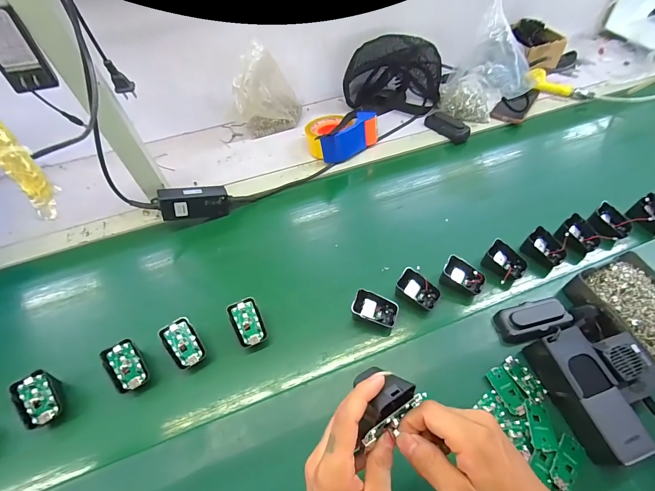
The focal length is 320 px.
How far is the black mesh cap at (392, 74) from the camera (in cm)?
77.2
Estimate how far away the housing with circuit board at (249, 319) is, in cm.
47.5
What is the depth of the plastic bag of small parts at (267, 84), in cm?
72.3
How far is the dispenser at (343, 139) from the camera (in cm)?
71.4
